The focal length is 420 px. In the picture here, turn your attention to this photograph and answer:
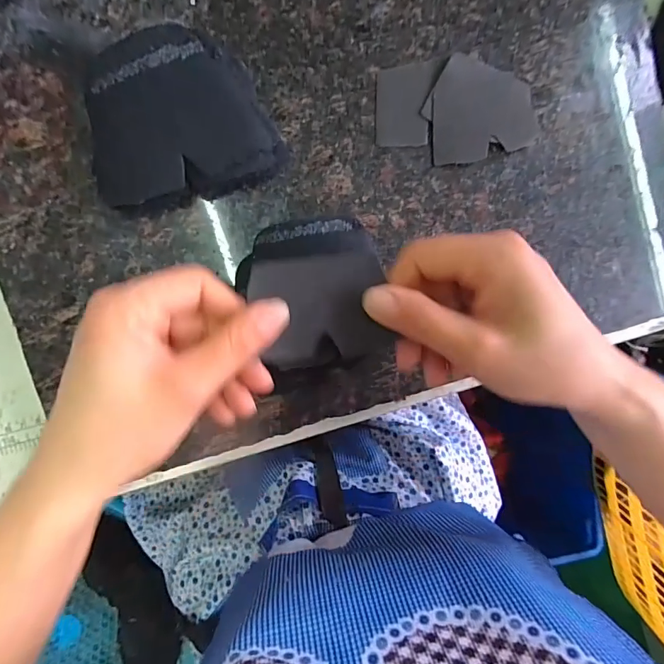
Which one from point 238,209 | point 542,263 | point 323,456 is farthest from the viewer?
point 323,456

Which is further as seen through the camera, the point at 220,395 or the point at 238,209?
the point at 238,209

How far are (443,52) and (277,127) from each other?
132 mm

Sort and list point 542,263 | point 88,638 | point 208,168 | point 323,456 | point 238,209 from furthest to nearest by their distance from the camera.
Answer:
1. point 88,638
2. point 323,456
3. point 238,209
4. point 208,168
5. point 542,263

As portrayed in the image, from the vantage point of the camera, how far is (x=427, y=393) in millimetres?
343

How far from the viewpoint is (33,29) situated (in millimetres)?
260

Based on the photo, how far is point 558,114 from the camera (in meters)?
0.313

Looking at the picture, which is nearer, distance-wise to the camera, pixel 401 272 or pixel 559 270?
pixel 401 272

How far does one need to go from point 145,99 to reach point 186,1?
0.082m

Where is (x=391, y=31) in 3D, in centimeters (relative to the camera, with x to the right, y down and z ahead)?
(4.2, -21.1, 29.1)

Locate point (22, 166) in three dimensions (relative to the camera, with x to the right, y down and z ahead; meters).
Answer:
(-0.197, -0.106, 0.264)

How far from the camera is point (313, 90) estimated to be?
0.287 metres

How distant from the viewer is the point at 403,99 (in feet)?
0.967

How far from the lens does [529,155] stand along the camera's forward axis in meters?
0.313

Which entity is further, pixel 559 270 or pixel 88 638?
pixel 88 638

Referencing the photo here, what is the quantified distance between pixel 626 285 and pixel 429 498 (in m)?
0.253

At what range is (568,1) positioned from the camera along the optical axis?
0.308 metres

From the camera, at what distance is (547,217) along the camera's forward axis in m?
0.318

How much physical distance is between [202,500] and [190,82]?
36.1 centimetres

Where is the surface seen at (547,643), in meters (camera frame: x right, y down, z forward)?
(0.102, 0.147, 0.196)

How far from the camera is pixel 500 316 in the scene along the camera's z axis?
19.8cm

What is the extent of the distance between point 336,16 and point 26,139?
21.9 cm

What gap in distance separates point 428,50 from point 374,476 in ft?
1.176
